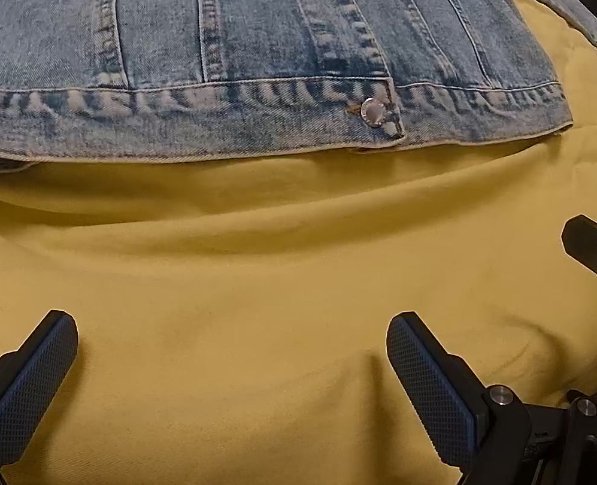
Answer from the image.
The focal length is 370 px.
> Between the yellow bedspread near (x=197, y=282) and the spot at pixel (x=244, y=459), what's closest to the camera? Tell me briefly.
The spot at pixel (x=244, y=459) is nearer.
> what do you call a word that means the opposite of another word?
It's called an antonym.
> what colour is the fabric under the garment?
It's yellow.
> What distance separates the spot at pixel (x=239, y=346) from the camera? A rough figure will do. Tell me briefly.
The depth is 6 inches.
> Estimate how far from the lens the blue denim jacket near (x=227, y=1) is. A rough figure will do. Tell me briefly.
Around 7 inches.
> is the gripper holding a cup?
No, no cup here.
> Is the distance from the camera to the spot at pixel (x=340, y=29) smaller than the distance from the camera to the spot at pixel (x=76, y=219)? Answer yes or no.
No.
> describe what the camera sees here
The lower part of a denim garment is lying on a plain fabric surface, with dark gripper fingers in the foreground.
